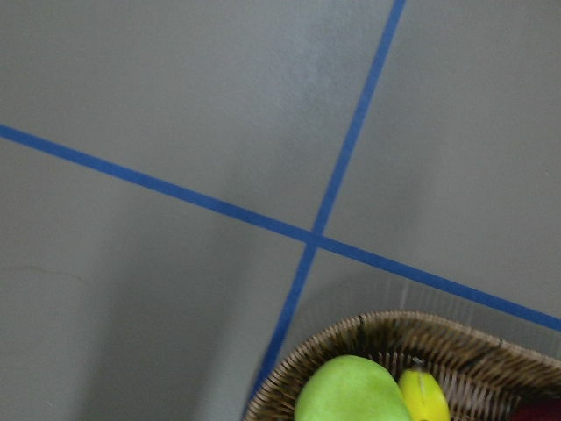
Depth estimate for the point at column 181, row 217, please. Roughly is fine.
33 centimeters
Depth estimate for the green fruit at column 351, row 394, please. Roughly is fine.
26 centimeters
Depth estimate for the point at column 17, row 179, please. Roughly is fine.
32 centimeters
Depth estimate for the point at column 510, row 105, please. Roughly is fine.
36 centimeters
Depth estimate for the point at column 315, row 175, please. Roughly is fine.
34 centimeters
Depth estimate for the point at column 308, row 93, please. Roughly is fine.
35 centimeters
